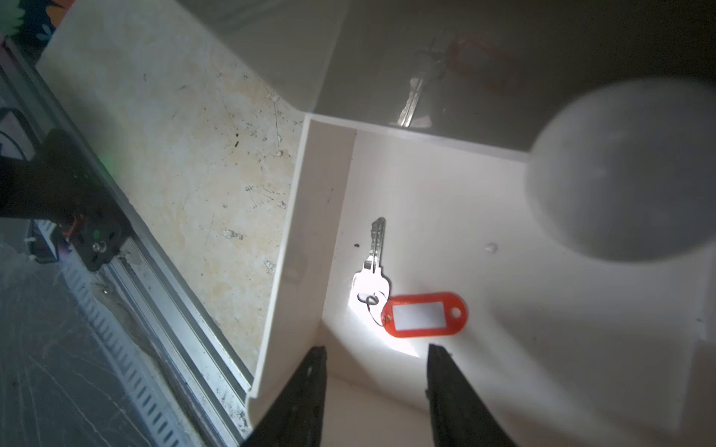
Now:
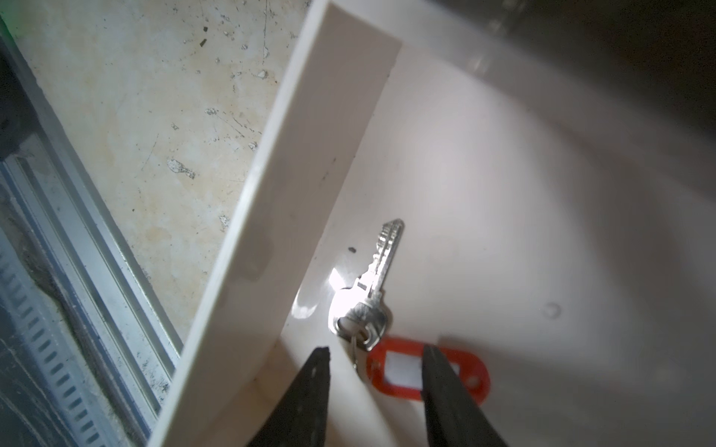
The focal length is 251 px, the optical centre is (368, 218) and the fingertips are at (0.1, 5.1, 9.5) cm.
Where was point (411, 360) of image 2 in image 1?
[412, 308]
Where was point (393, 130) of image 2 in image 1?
[366, 165]
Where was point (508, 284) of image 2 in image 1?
[458, 239]
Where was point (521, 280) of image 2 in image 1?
[464, 234]
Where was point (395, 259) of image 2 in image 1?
[384, 243]
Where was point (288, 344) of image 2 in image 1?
[328, 323]
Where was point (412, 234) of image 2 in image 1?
[391, 224]
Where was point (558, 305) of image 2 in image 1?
[494, 243]
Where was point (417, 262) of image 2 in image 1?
[398, 241]
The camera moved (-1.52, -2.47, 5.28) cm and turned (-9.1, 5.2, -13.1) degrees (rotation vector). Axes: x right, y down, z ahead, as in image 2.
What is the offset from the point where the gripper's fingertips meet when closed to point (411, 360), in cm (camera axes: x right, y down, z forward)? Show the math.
Same point in image 1: (412, 308)
Lens distortion: small
Without the rotation = (412, 308) rotated by (9.1, -5.2, 13.1) degrees = (372, 269)
Shift in y = 269 − 360 = -91 px
Pixels from centre = 269 − 218 = 51 px
Depth = (focal length × move down − pixels from centre × move ahead) ÷ shift = (251 × (-2.47) − 51 × 5.28) ÷ (-91) = (-619.97 − 269.28) ÷ (-91) = -889.25 ÷ (-91) = 9.8 cm
Right of the camera ≈ 1.7 cm
Down from the camera ≈ 5.2 cm
From the fingertips = (right, down, depth) − fingertips = (1.7, 5.2, 9.8) − (0.1, 5.1, 9.5) = (1.6, 0.1, 0.3) cm
Between the fingers? yes
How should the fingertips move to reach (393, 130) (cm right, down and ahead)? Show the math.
Same point in image 1: (366, 165)
Lens distortion: small
Without the rotation = (366, 165) rotated by (9.1, -5.2, 13.1) degrees = (360, 120)
Shift in x = 360 − 393 = -33 px
Pixels from centre = 360 − 368 = -8 px
Depth = (focal length × move right − pixels from centre × move ahead) ÷ shift = (251 × (-1.52) − (-8) × 5.28) ÷ (-33) = (-381.52 − (-42.24)) ÷ (-33) = -339.28 ÷ (-33) = 10.3 cm
Right of the camera ≈ 1.0 cm
Down from the camera ≈ -3.4 cm
From the fingertips = (right, down, depth) − fingertips = (1.0, -3.4, 10.3) − (0.1, 5.1, 9.5) = (0.9, -8.5, 0.8) cm
Between the fingers? no
